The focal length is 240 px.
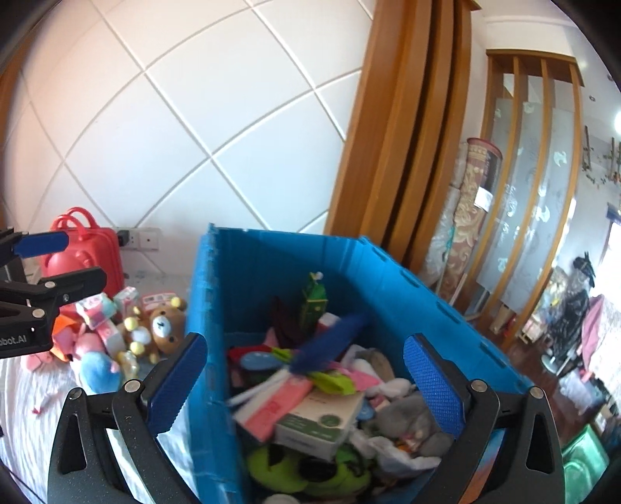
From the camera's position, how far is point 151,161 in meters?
0.607

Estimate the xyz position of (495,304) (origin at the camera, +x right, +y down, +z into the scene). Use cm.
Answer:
(102.5, 21.8, 98.4)

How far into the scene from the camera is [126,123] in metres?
0.508

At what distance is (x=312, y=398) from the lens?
29.4 centimetres

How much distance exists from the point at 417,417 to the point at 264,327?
1.499 feet

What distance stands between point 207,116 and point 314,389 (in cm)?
78.1

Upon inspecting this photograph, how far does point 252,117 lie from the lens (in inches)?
25.82

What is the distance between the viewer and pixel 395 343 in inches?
18.26

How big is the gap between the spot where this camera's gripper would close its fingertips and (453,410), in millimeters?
87

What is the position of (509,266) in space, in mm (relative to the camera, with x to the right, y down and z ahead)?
(1055, 16, 907)

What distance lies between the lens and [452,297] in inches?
43.23

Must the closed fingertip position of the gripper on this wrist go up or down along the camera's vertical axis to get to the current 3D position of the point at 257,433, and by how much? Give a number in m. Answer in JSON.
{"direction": "down", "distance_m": 0.166}

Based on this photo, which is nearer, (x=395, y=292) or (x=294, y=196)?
(x=395, y=292)

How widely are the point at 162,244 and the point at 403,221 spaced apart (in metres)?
0.898

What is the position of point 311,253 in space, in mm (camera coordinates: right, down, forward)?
(14, -25, 603)

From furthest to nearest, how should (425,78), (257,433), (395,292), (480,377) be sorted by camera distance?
(425,78) → (395,292) → (480,377) → (257,433)

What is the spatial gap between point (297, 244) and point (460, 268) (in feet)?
2.939

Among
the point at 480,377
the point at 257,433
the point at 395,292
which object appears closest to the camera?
the point at 257,433

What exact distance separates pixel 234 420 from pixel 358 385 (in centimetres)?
18.6

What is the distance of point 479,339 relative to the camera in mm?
294

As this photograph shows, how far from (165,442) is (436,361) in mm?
475

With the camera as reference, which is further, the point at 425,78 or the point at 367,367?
the point at 425,78

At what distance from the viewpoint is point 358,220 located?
0.835 m

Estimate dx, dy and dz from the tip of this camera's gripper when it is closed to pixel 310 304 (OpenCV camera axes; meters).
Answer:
(0.011, 0.063, 0.452)

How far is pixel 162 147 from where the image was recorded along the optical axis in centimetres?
60.0

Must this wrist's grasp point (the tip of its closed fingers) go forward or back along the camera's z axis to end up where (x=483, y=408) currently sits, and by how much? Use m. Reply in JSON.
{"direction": "back", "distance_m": 0.079}

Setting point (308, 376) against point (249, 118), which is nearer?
point (308, 376)
